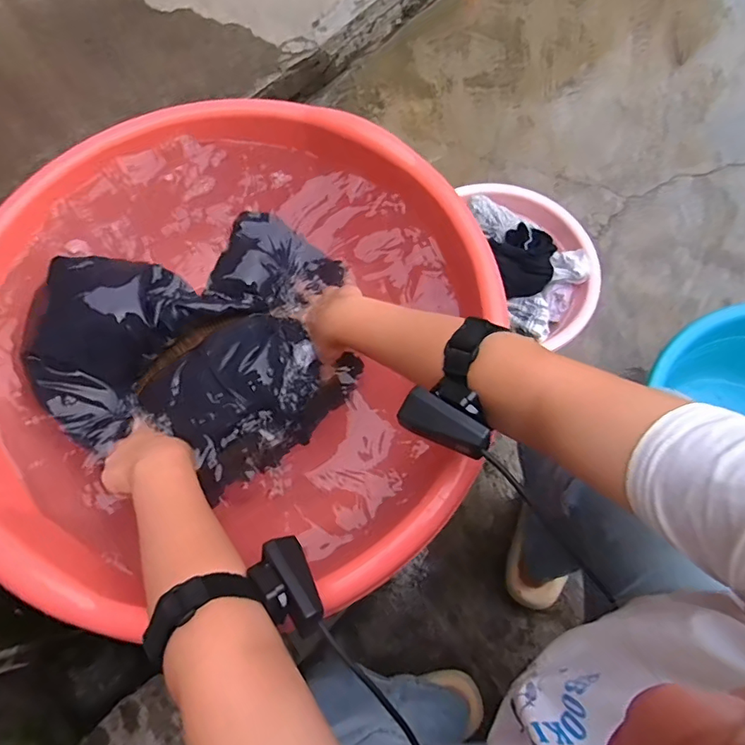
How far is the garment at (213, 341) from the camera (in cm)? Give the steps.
Opposite edges: (23, 362), (363, 364)
Physical size ≈ 37.9 cm
Apparent size = √((363 - 23)² + (364 - 362)²) = 340 px
Focal length ≈ 500 px
Depth = focal length · physical size / apparent size = 500 · 37.9 / 340 = 55.7 cm
